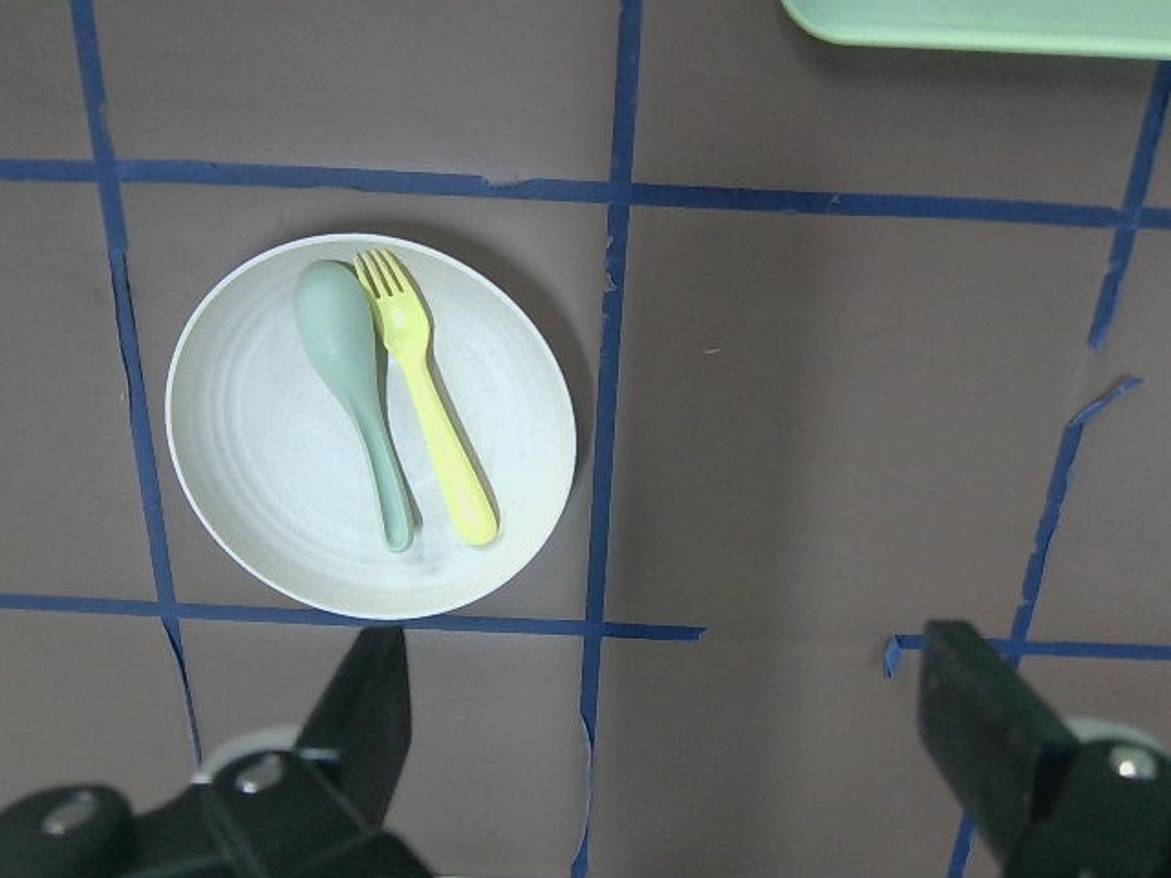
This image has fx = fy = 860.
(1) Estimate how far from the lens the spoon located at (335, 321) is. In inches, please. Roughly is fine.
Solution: Looks like 16 inches.
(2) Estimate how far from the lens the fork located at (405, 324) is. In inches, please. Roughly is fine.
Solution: Looks like 16 inches.
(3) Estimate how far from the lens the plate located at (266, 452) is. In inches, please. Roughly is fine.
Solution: Looks like 18 inches.
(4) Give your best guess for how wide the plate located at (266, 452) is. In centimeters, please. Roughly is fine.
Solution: Something like 20 centimeters.
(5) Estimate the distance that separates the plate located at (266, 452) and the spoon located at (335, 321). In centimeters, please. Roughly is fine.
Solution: I get 9 centimeters.
